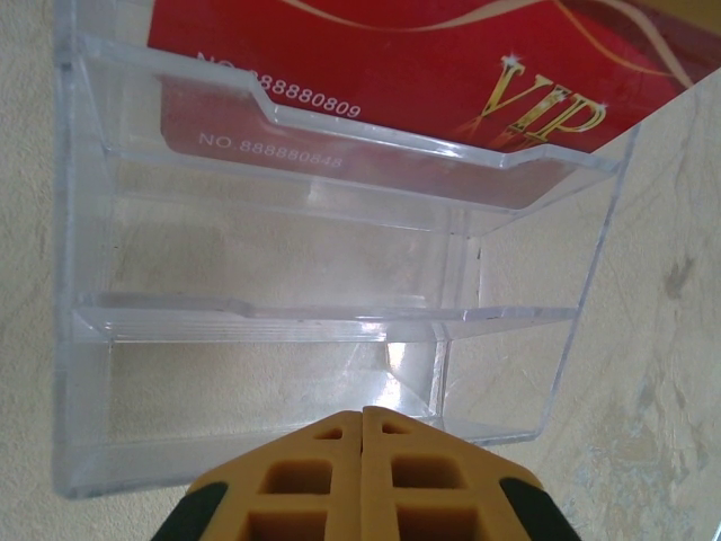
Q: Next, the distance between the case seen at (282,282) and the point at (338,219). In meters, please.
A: 0.025 m
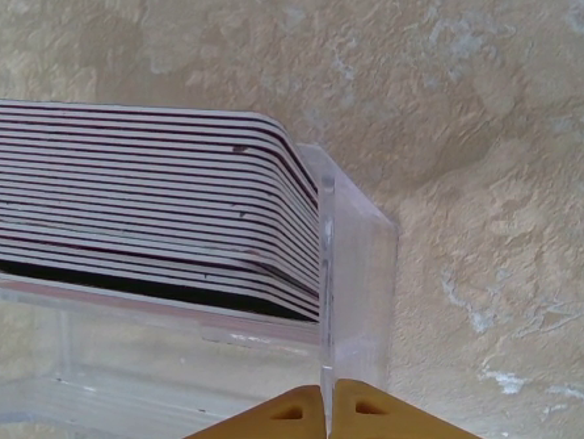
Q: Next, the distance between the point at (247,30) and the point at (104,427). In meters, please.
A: 0.138 m
